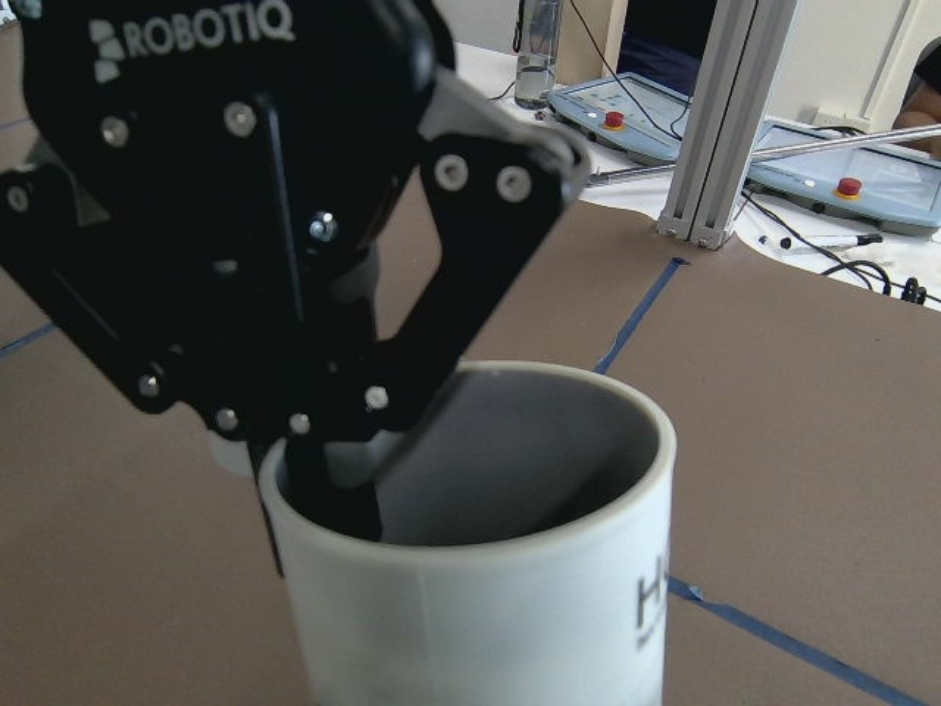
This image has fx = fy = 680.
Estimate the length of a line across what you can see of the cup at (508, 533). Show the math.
Real size ≈ 8.4 cm
Endpoints: (275, 533), (668, 533)
Size in pixels = 668 - 275 = 393 px
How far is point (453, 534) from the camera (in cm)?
20.3
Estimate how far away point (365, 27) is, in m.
0.114
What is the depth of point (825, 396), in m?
0.528
